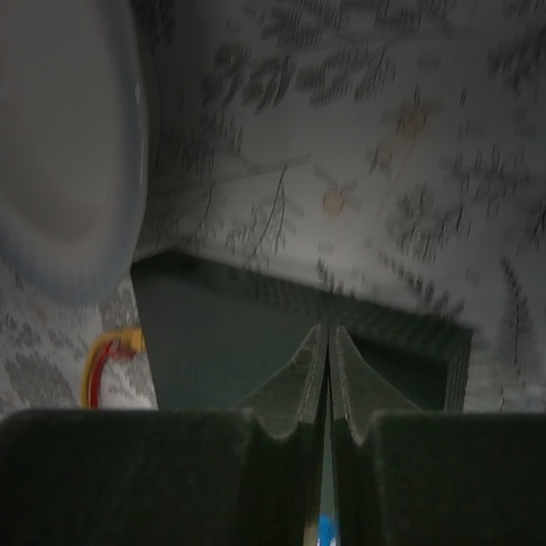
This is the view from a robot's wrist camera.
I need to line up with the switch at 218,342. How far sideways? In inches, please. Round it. Left 2 inches
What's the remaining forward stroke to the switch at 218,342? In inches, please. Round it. ~1 inch
